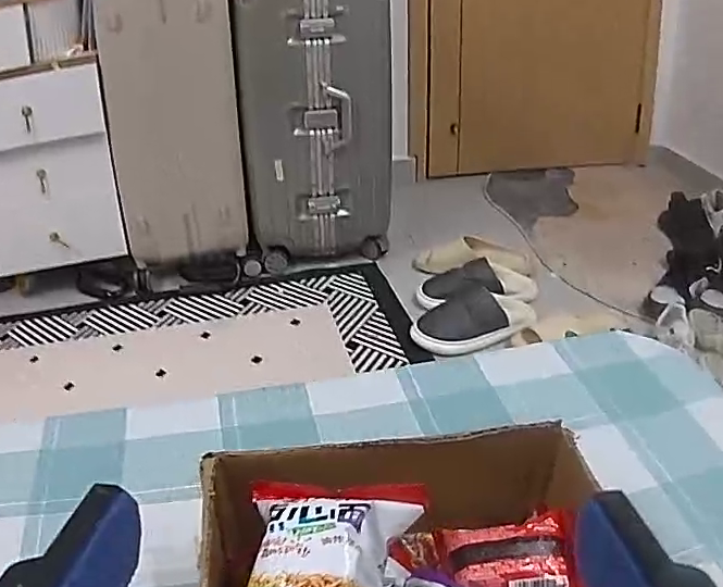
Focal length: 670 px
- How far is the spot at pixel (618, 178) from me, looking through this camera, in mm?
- 2249mm
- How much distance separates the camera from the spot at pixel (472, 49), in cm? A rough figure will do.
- 205cm
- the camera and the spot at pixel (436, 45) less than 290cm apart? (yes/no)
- yes
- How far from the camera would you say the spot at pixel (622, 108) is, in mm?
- 2289mm
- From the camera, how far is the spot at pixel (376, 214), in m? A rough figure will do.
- 1.67m
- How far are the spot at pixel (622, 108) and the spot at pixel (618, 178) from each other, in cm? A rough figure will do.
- 29cm
